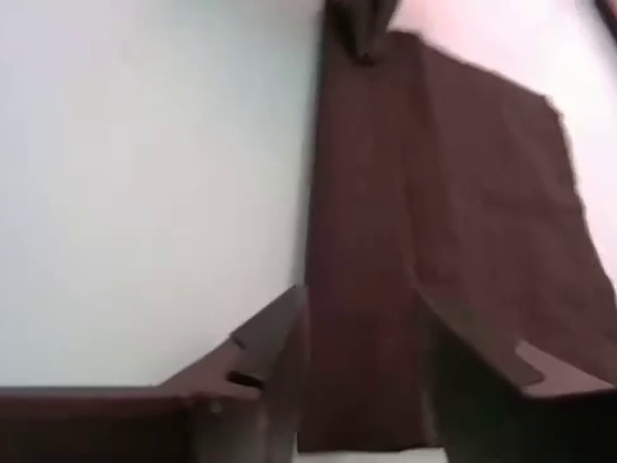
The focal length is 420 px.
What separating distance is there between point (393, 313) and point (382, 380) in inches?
1.18

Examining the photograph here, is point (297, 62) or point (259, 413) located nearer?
point (259, 413)

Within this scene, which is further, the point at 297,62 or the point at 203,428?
the point at 297,62

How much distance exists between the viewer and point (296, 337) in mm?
81

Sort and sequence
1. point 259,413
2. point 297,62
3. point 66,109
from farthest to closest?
point 297,62 → point 66,109 → point 259,413

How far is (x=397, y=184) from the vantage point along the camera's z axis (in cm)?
22.0

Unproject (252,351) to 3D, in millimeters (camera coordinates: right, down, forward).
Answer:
(-9, 20, 68)

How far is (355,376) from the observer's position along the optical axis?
168mm

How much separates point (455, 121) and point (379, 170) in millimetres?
82

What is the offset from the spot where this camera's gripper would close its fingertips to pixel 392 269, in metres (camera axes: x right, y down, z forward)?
(0.025, -0.001, 0.086)

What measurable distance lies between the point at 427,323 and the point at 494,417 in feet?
0.092

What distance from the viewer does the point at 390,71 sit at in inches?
10.14

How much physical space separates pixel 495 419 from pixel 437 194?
17.8 centimetres

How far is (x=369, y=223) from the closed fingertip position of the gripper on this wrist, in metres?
0.096

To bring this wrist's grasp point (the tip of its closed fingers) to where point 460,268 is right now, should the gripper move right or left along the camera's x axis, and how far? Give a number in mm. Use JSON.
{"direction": "right", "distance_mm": 65}

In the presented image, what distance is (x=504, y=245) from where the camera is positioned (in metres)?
0.234

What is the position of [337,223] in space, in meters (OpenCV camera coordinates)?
(0.014, -0.004, 0.195)

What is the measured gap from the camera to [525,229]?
24.6 centimetres

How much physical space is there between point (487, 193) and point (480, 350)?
0.200 meters

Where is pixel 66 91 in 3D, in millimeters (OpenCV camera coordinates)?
(-100, -57, 173)

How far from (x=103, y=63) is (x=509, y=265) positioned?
228 mm

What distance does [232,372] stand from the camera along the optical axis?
6.2cm

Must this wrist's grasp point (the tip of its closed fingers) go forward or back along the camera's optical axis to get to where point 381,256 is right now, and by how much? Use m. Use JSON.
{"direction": "forward", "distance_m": 0.087}

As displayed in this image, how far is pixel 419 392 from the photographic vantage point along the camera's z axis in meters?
0.175

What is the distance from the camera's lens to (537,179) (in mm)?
273

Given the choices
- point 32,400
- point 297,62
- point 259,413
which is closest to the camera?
point 32,400

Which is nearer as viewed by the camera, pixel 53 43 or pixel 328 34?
pixel 53 43
